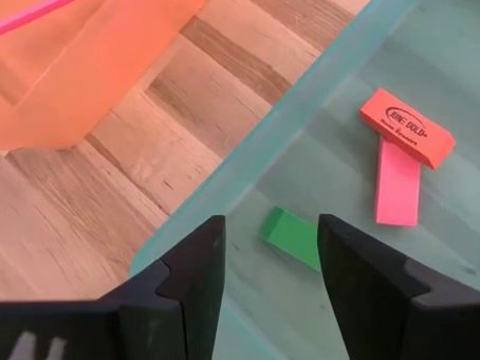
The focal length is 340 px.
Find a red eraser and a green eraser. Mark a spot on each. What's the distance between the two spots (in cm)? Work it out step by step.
Red eraser: at (409, 130), depth: about 18.1 cm
Green eraser: at (287, 232), depth: about 18.8 cm
Offset across the image: about 8.5 cm
Depth offset = 18.8 - 18.1 = 0.7 cm
Straight-line distance = sqrt(offset across the image^2 + depth offset^2) = sqrt(8.5^2 + 0.7^2) = 8.5 cm
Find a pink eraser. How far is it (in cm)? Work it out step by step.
Pixel: (398, 190)
Opposite edges: (395, 225), (400, 149)
Apparent size = sqrt((400 - 395)^2 + (225 - 149)^2) = 76 px
True size: about 4.1 cm
Depth = focal length * true size / apparent size = 340 * 4.1 / 76 = 18.3 cm
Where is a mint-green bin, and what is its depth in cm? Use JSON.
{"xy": [451, 41], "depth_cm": 19.8}
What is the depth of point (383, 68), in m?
0.200
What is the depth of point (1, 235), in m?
0.212
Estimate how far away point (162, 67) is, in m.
0.216
